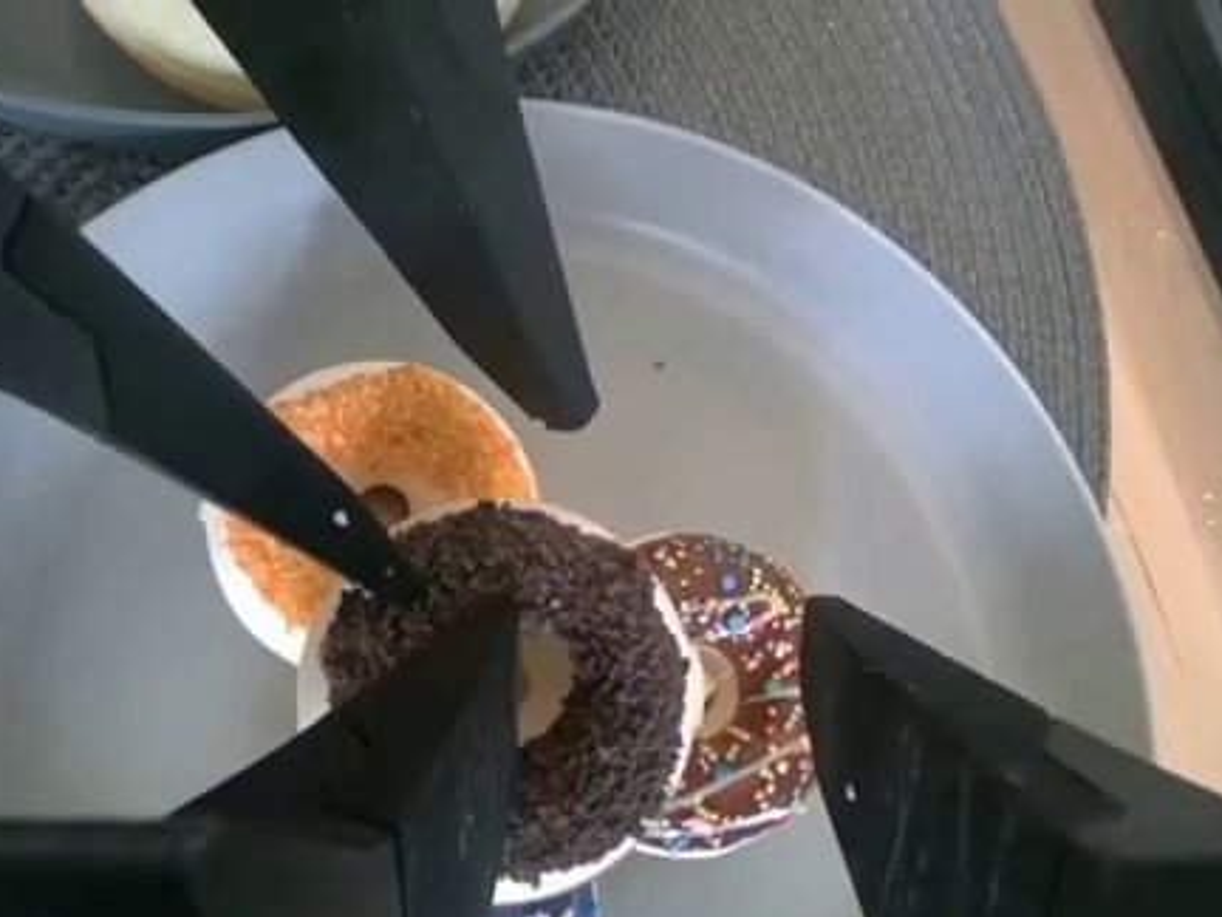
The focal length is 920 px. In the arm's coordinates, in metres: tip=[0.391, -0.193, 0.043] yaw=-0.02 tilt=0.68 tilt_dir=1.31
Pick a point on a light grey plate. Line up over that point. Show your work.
Light grey plate: pixel (32, 677)
Where the gripper would land: (656, 663)
Gap right in the image ≈ -0.082 m
Gap up in the image ≈ 0.000 m
Image right, in the arm's axes = (cos(yaw), sin(yaw)) = (cos(-0.02), sin(-0.02)) = (1.000, -0.020)
Image up, in the arm's axes = (-sin(yaw), cos(yaw)) = (0.020, 1.000)
Move = gap right × image right + gap up × image up = -0.082 × (1.000, -0.020) + 0.000 × (0.020, 1.000) = (-0.082, 0.002) m
Target = tip + move = (0.391, -0.193) + (-0.082, 0.002) = (0.309, -0.191) m
Length of the move = √((-0.082)² + 0.002²) = 0.082 m
Lined up before the move (within 0.02 m)? 0.082 ≥ 0.02, so no
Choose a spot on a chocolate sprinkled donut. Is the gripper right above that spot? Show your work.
Chocolate sprinkled donut: pixel (496, 550)
Where the gripper would land: (656, 663)
Gap right in the image ≈ -0.019 m
Gap up in the image ≈ 0.013 m
Image right, in the arm's axes = (cos(yaw), sin(yaw)) = (cos(-0.02), sin(-0.02)) = (1.000, -0.020)
Image up, in the arm's axes = (-sin(yaw), cos(yaw)) = (0.020, 1.000)
Move = gap right × image right + gap up × image up = -0.019 × (1.000, -0.020) + 0.013 × (0.020, 1.000) = (-0.019, 0.013) m
Target = tip + move = (0.391, -0.193) + (-0.019, 0.013) = (0.372, -0.180) m
Length of the move = √((-0.019)² + 0.013²) = 0.023 m
Lined up (within 0.02 m)? 0.023 ≥ 0.02, so no
